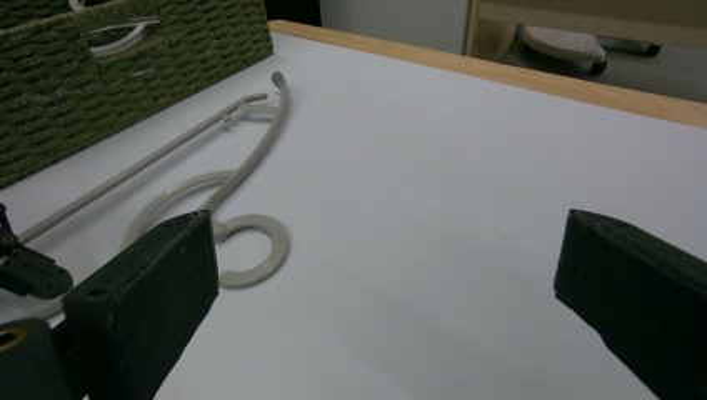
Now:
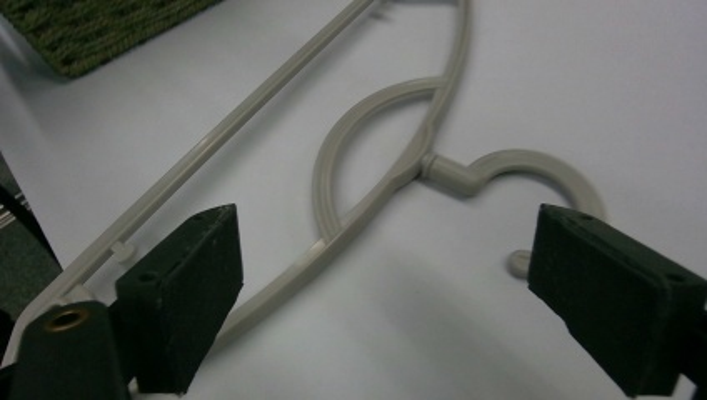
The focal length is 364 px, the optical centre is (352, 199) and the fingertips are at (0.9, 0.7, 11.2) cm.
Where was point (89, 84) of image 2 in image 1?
[4, 195]
